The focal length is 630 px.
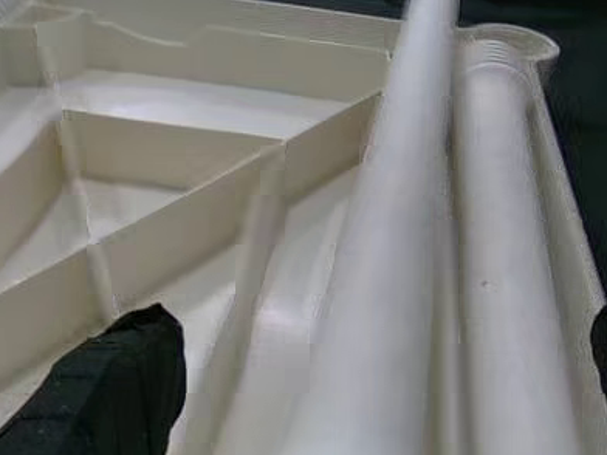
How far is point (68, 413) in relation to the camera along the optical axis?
0.069m

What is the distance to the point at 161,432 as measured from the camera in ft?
0.297

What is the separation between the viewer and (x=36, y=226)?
0.238 m

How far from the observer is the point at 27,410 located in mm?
71

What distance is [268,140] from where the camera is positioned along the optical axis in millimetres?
245

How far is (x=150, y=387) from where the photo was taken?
0.086 m
